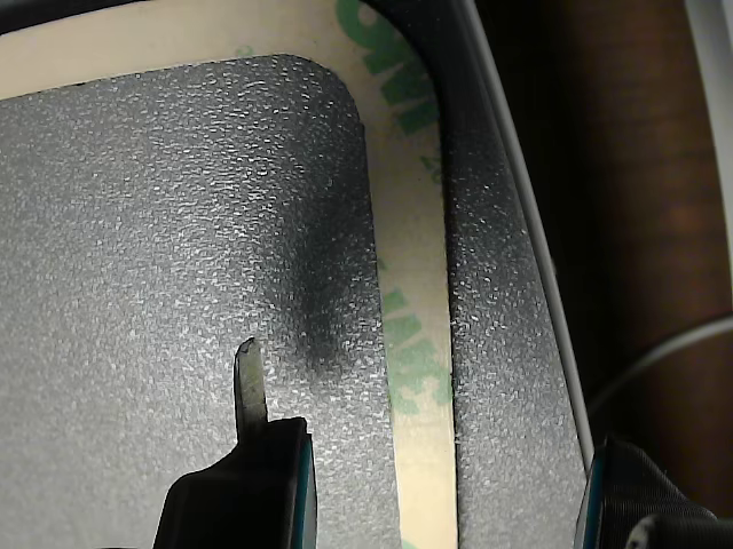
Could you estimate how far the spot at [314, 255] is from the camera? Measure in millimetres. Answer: Roughly 125 mm from the viewpoint.
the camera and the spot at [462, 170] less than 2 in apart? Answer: no
